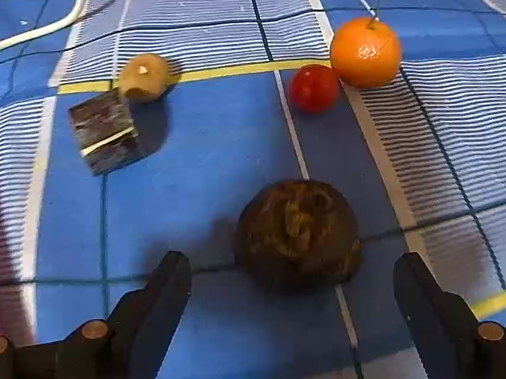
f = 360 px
[request] Splitting the picture with one vertical line so the dark cut chunk and the dark wrinkled fruit at (297, 241) land on different sides, which side gets the dark cut chunk: right or left?
[reply] left
[request] Which side of the photo, bottom or top, should a crop start from so that the dark cut chunk disappears before the dark wrinkled fruit at (297, 241)?
[reply] top
[request] Put a dot at the midpoint of the dark wrinkled fruit at (297, 241) and the dark cut chunk: is the dark cut chunk to the dot's left or right?
[reply] left
[request] Would a block dropped immediately to the image-left of the tan fruit at (143, 77) crowd the space between the tan fruit at (143, 77) and the small red fruit at (313, 88)?
[reply] no
[request] From the camera's view, the small red fruit at (313, 88) is on which side of the tan fruit at (143, 77): left or right?
[reply] right
